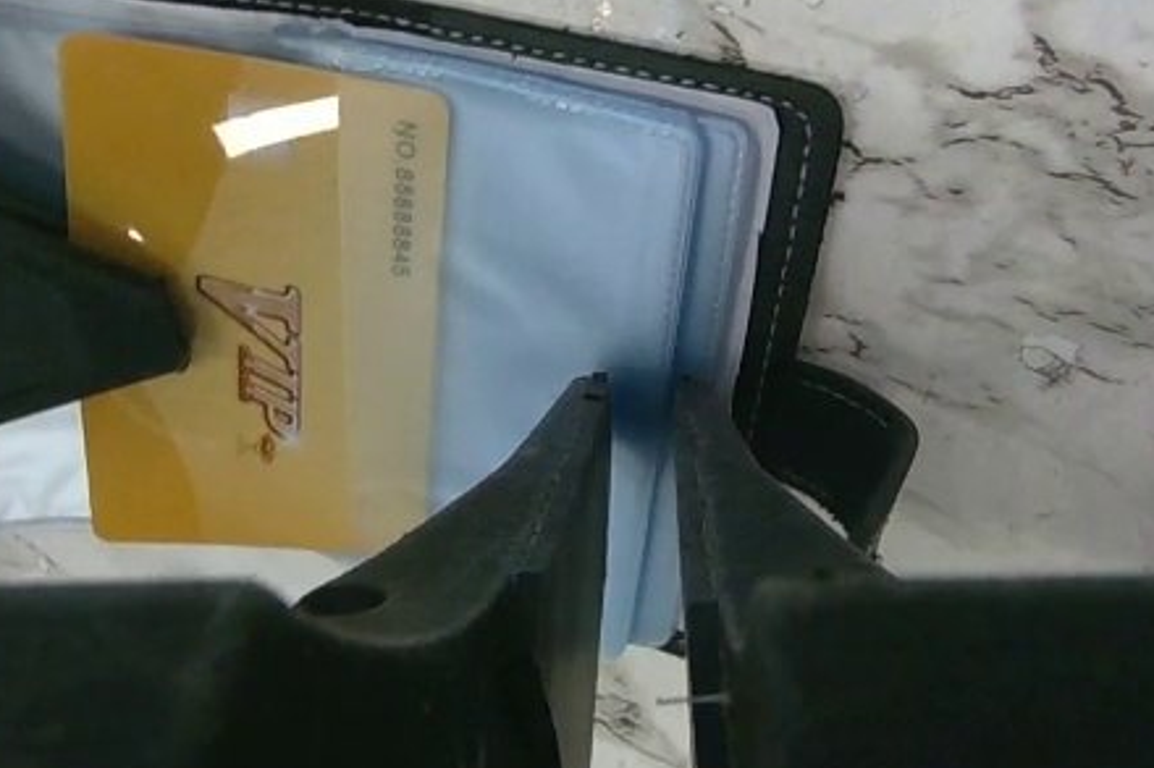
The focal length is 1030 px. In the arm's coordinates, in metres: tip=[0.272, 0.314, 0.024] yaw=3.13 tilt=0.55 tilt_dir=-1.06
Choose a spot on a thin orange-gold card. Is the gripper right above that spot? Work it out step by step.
Thin orange-gold card: pixel (271, 184)
Going straight down, the gripper lands at: (646, 401)
Gap right in the image: about -0.054 m
Gap up in the image: about 0.031 m
Image right, in the arm's axes = (cos(yaw), sin(yaw)) = (cos(3.13), sin(3.13)) = (-1.000, 0.012)
Image up, in the arm's axes = (-sin(yaw), cos(yaw)) = (-0.012, -1.000)
Move = gap right * image right + gap up * image up = -0.054 * (-1.000, 0.012) + 0.031 * (-0.012, -1.000) = (0.054, -0.032) m
New position = tip + move = (0.272, 0.314) + (0.054, -0.032) = (0.326, 0.282) m
Length of the move = sqrt(0.054^2 + (-0.032)^2) = 0.063 m
Lined up (within 0.02 m)? 0.063 >= 0.02, so no
